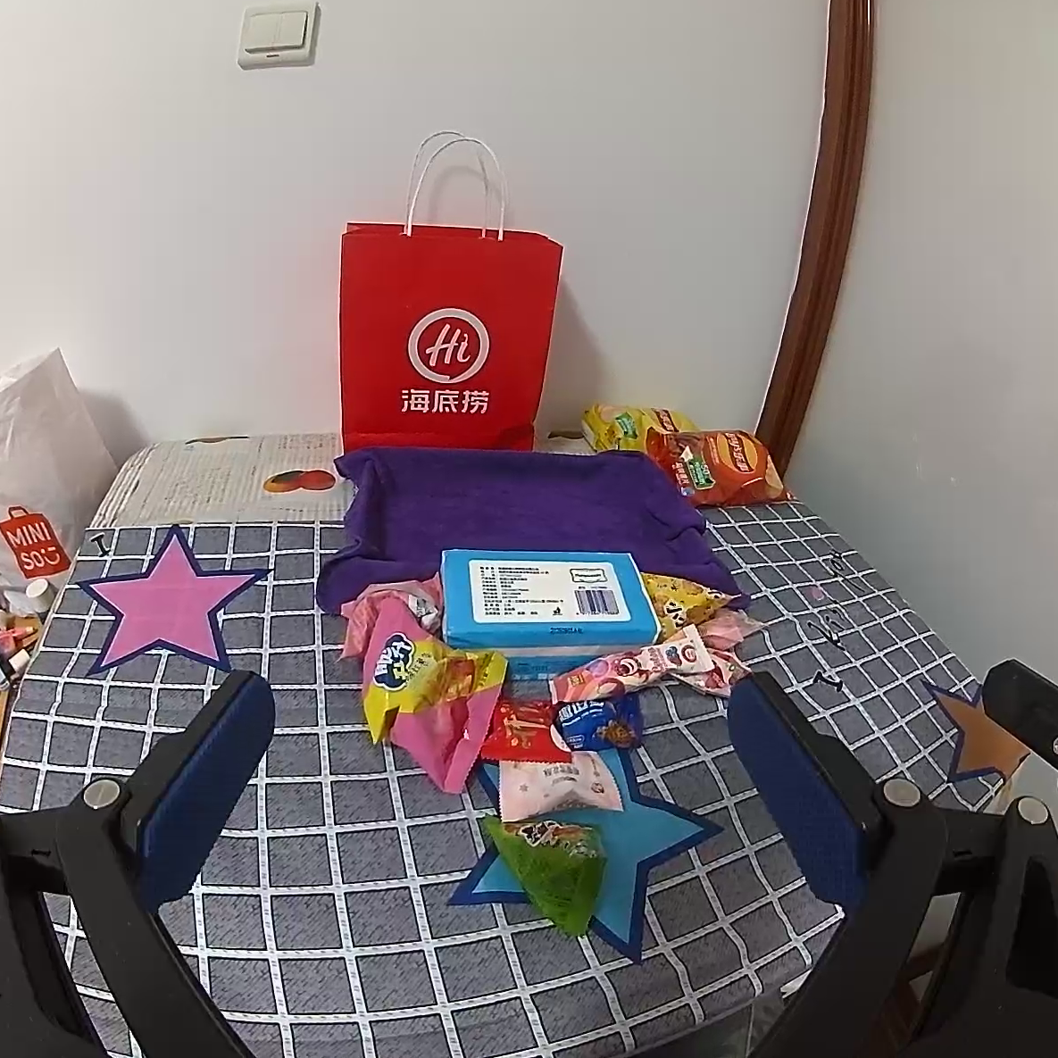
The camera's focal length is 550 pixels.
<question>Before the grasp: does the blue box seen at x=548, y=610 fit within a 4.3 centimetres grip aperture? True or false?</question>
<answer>false</answer>
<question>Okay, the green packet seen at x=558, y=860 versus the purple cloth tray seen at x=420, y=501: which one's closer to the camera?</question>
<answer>green packet</answer>
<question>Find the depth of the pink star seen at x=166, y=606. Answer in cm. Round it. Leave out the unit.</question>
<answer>41</answer>
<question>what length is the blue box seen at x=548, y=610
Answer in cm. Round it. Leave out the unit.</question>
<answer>16</answer>
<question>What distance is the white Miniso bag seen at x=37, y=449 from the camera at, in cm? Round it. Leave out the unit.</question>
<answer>45</answer>
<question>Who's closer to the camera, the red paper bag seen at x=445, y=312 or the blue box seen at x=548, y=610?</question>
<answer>blue box</answer>
